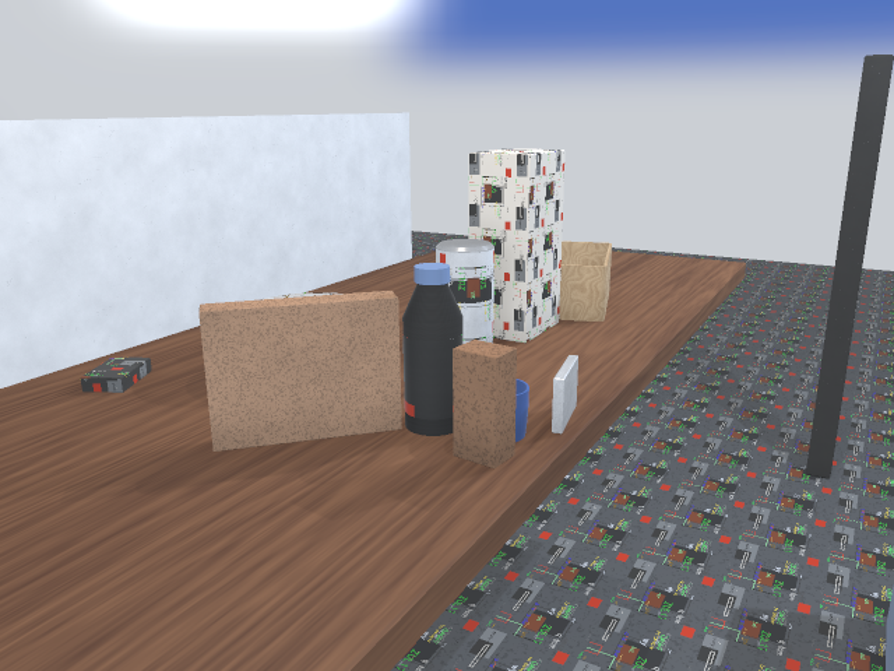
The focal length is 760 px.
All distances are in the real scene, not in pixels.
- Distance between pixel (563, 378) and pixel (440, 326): 4 in
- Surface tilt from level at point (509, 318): 90°
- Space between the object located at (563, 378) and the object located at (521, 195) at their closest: 8 in
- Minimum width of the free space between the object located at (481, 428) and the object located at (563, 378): 2 in
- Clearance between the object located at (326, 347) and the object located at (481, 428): 3 in
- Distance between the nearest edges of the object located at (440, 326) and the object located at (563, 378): 3 in
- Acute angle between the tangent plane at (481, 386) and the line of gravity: 0°
